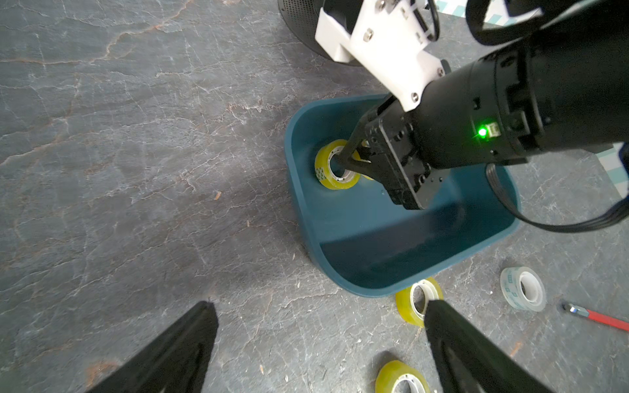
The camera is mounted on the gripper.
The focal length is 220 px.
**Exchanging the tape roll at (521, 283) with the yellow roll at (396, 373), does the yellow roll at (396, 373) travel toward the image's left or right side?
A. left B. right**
B

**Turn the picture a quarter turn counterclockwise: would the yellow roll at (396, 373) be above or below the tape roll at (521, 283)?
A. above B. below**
B

